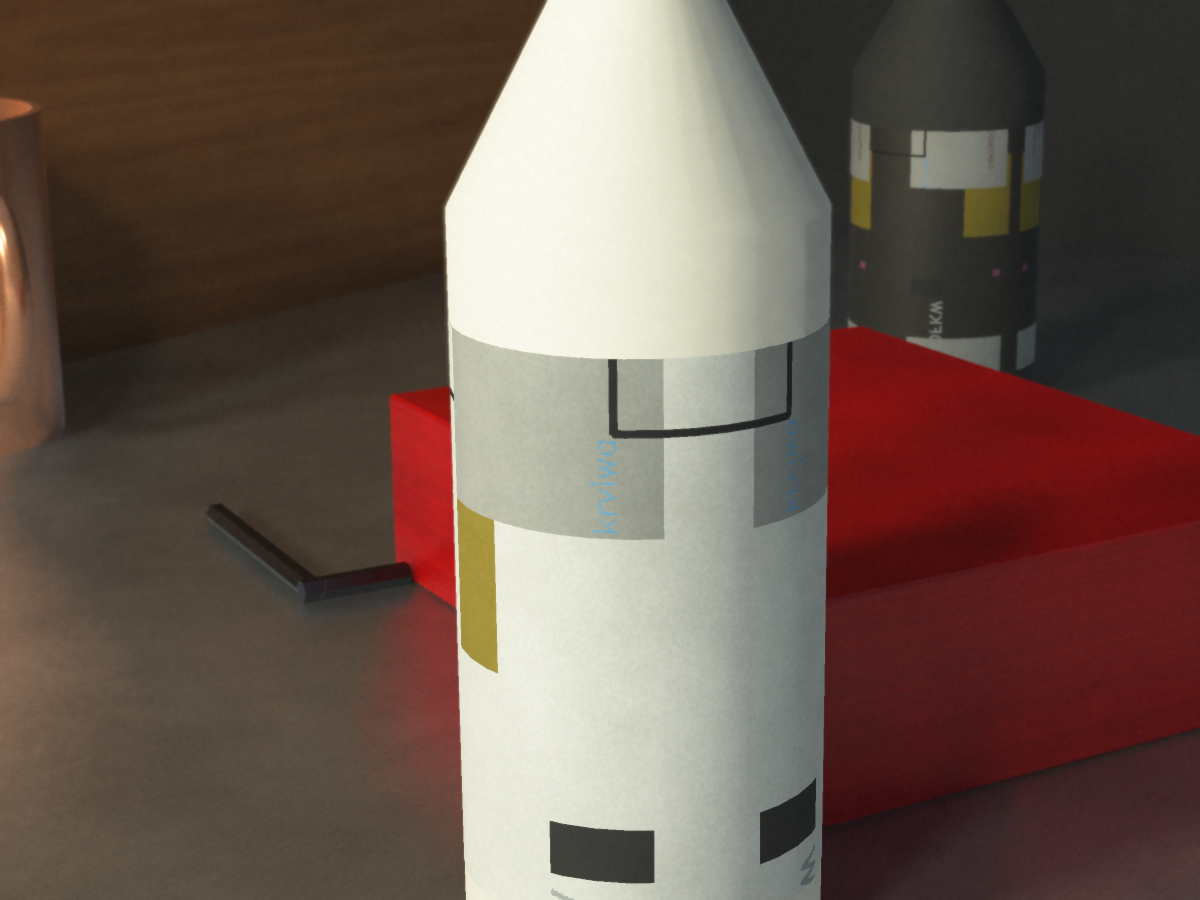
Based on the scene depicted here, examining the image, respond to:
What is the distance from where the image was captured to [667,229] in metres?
0.384

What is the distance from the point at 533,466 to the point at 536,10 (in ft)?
2.358

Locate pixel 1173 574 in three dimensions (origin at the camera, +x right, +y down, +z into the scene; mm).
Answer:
(128, 28, 525)

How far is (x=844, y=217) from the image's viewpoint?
1170 millimetres

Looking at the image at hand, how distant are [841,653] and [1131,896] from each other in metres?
0.074

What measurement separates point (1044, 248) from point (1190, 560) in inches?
22.75

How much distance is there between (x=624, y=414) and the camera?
1.284ft

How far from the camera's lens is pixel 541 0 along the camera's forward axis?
1.090 meters

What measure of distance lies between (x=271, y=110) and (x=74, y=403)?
0.188m

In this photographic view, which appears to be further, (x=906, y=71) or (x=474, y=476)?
(x=906, y=71)

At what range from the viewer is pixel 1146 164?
3.517 ft

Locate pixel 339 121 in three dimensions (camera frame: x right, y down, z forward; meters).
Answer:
(-0.111, -0.139, 1.001)

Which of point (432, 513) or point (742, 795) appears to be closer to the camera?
point (742, 795)

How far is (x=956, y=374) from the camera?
65.6cm

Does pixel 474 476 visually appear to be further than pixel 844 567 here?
No

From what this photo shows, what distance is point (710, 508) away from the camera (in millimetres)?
398

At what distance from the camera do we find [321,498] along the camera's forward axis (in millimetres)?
724

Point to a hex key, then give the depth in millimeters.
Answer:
(298, 573), 638 millimeters
